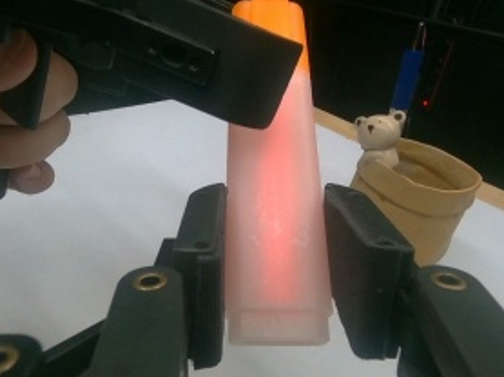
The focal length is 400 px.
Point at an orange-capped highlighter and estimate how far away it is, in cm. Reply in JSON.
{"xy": [276, 260], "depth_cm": 8.4}
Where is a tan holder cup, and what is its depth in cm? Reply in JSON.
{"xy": [423, 193], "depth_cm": 24.0}
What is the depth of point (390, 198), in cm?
25.4
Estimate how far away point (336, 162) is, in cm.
43.4
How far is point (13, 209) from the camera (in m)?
0.29
